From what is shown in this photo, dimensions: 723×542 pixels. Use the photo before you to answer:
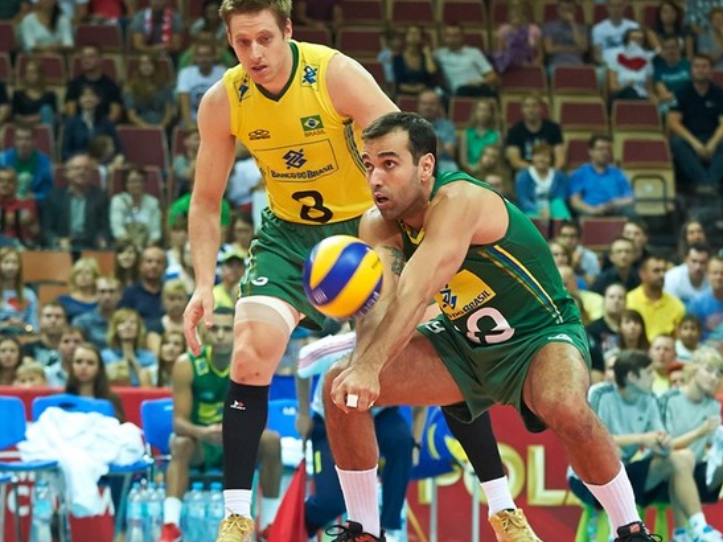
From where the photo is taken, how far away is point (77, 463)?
10420mm

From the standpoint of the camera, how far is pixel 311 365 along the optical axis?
8986mm

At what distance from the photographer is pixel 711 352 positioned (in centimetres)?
1084

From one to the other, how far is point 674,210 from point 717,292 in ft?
10.2

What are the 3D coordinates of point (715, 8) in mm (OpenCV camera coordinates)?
(4051, -3000, 18413)

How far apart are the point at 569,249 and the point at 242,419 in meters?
7.78

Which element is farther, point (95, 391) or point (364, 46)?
point (364, 46)

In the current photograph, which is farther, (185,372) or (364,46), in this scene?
(364,46)

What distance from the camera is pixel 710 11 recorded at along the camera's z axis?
1851cm

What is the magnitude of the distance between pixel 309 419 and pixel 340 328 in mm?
730

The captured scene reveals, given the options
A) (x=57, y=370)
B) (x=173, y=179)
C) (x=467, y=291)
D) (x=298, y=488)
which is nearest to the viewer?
(x=467, y=291)

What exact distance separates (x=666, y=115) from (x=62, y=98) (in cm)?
641

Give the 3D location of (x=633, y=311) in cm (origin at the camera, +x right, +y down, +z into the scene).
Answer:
(202, 30, 1194)

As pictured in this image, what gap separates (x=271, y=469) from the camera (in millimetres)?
10283

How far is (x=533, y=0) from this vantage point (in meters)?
18.9

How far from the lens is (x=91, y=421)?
10468mm

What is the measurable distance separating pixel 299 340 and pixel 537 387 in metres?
6.09

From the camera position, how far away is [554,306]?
21.0 feet

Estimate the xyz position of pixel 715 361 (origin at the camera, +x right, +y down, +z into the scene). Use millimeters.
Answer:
(2346, 600, 10647)

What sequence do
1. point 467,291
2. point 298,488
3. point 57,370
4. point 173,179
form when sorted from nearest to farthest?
point 467,291, point 298,488, point 57,370, point 173,179

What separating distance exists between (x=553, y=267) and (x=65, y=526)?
207 inches

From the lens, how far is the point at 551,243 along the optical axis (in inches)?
552

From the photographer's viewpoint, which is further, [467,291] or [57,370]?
[57,370]
